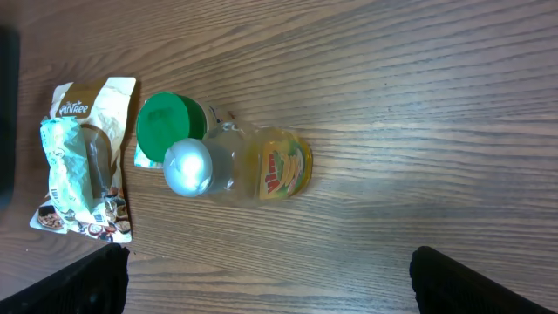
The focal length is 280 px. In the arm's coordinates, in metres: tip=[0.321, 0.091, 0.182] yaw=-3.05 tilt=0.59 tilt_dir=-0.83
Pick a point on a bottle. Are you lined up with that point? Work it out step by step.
Bottle: at (245, 167)
Where the gripper would land: (350, 198)
Offset right in the picture ~ -0.045 m
Offset up in the picture ~ 0.030 m
Picture right, in the arm's axes = (cos(yaw), sin(yaw)) = (cos(-3.05), sin(-3.05)) = (-0.996, -0.091)
Picture up, in the arm's axes = (-sin(yaw), cos(yaw)) = (0.091, -0.996)
Move = offset right * picture right + offset up * picture up = -0.045 * (-0.996, -0.091) + 0.030 * (0.091, -0.996) = (0.048, -0.026) m
Target = tip + move = (0.321, 0.091) + (0.048, -0.026) = (0.369, 0.065) m
Length of the move = sqrt(0.048**2 + (-0.026)**2) = 0.055 m
Lined up (within 0.02 m)? 0.055 >= 0.02, so no
